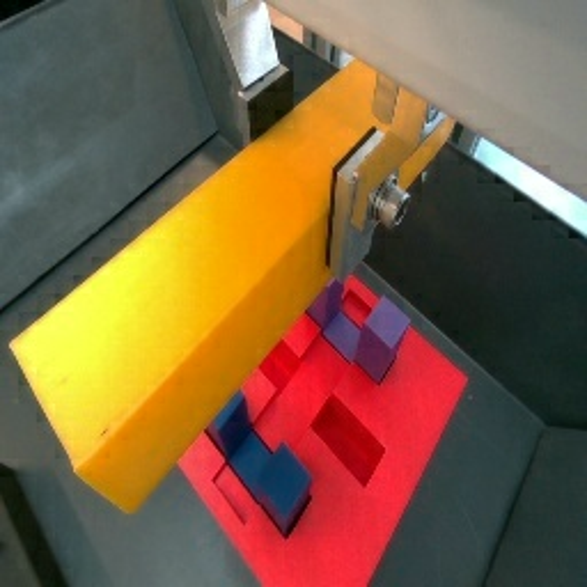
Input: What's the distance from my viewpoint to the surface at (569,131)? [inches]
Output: Its depth is about 2.1 inches.
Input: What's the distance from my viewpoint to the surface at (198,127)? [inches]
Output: Its depth is about 22.1 inches.
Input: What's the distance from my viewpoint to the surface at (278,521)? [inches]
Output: Its depth is about 10.6 inches.
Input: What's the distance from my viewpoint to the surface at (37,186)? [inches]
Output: Its depth is about 17.8 inches.
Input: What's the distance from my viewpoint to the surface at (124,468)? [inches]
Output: Its depth is about 4.2 inches.
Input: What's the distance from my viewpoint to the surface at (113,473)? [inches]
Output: Its depth is about 4.1 inches.
